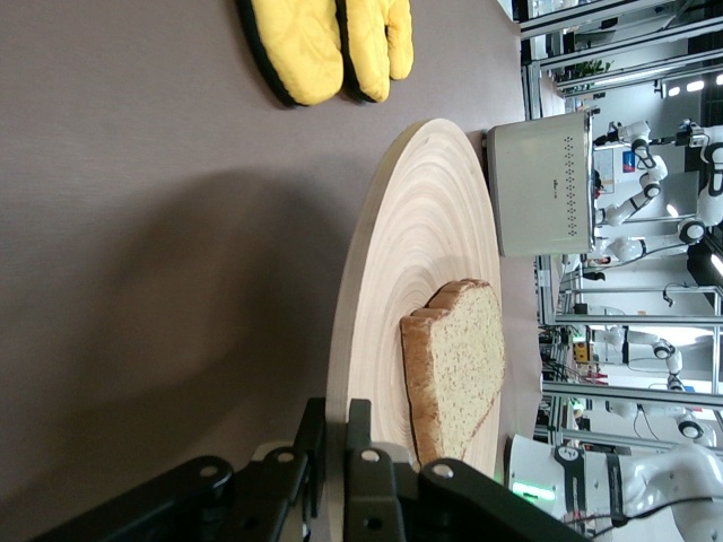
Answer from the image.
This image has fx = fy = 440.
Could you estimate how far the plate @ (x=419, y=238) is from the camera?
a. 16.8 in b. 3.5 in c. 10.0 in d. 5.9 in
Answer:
c. 10.0 in
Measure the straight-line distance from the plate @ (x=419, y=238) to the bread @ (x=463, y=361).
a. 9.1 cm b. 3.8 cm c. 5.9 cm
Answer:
a. 9.1 cm
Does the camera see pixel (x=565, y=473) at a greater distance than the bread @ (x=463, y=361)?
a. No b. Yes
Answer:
b. Yes
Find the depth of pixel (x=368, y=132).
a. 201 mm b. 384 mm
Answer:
b. 384 mm
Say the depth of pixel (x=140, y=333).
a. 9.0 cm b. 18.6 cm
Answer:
b. 18.6 cm
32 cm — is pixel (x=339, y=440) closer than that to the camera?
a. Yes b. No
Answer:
a. Yes
